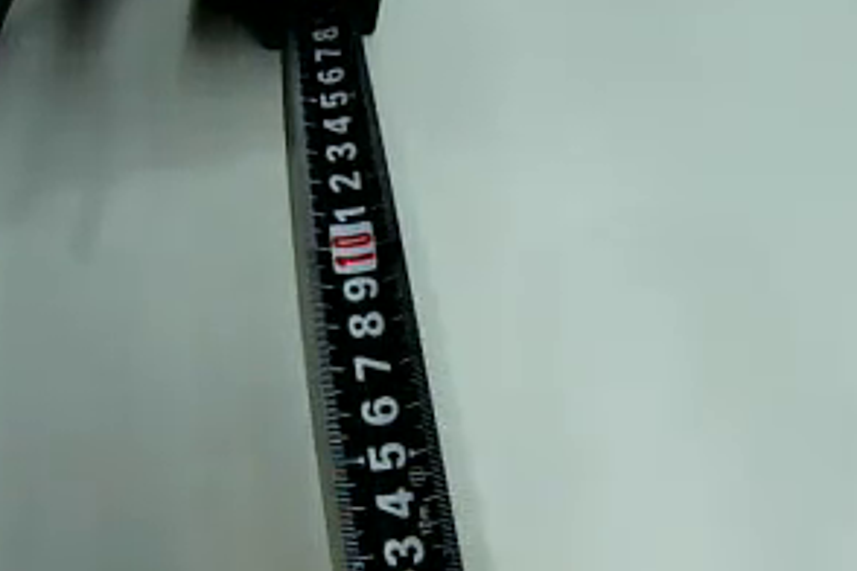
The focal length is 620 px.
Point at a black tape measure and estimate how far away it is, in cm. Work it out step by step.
Position in the image: (380, 455)
Edge pixels: (312, 372), (420, 352)
Size in pixels = √((420 - 312)² + (372 - 352)²) = 110 px
True size ≈ 2.3 cm
Distance = focal length · true size / size in pixels = 620 · 2.3 / 110 = 13.0 cm
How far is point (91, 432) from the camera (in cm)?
14.3
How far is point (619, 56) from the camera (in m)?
0.182
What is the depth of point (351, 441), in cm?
12.1
